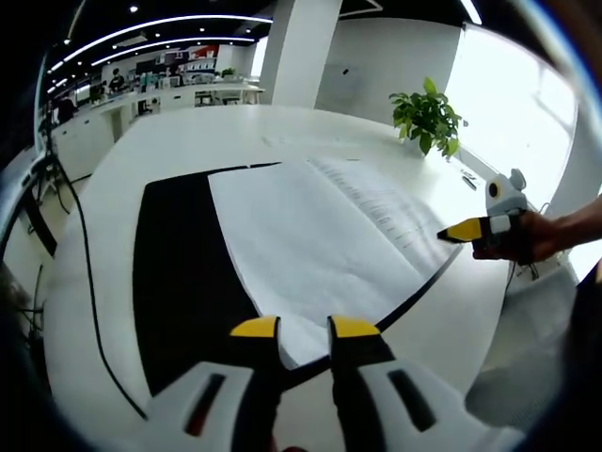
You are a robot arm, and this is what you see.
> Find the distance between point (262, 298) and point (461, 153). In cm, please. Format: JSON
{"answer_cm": 253.1}
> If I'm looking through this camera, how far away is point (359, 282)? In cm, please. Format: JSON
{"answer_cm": 19.2}
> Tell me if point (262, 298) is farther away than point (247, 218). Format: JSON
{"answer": false}
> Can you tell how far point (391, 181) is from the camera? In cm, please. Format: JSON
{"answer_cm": 40.6}
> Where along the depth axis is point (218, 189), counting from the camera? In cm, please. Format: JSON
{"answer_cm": 26.6}
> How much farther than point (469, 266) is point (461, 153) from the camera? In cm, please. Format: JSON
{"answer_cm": 137.6}
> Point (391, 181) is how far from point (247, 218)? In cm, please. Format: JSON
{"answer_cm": 32.9}
